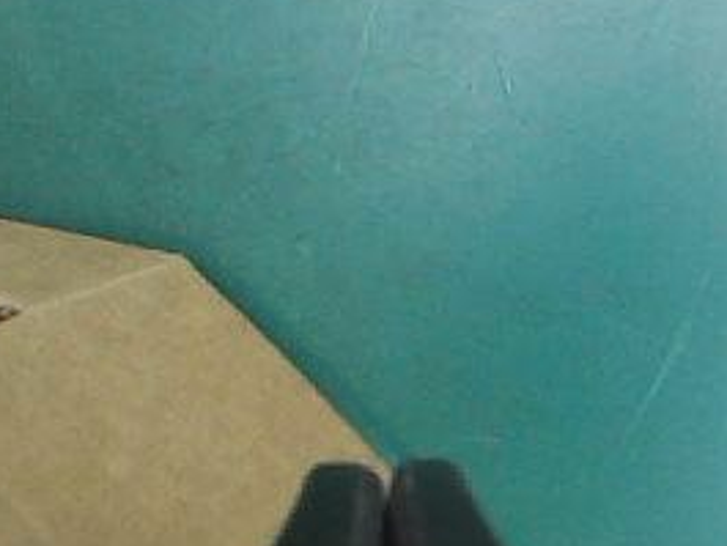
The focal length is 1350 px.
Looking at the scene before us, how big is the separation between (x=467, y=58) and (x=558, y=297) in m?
0.045

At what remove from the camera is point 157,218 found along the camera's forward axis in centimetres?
25.1

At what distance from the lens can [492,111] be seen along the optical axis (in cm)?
23.7

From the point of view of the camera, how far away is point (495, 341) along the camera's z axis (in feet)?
0.800

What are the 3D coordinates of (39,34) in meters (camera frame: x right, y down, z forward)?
(-0.060, -0.044, 0.250)

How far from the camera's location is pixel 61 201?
0.254 metres

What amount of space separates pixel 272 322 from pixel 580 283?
2.22 inches

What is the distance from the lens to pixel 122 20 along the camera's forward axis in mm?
246

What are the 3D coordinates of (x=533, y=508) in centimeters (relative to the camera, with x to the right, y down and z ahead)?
(3.1, 4.2, 24.7)

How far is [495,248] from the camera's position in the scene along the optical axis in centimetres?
24.1

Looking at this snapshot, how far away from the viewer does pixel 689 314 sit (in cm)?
23.7

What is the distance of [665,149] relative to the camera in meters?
0.233

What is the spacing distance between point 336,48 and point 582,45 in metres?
0.043

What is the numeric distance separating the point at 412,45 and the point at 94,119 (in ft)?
0.201

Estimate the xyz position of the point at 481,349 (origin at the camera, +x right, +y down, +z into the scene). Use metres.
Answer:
(0.021, 0.014, 0.244)

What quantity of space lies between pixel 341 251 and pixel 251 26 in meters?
0.044

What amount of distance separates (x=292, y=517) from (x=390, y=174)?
0.459 ft

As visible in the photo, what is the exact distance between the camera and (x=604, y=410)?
242 mm
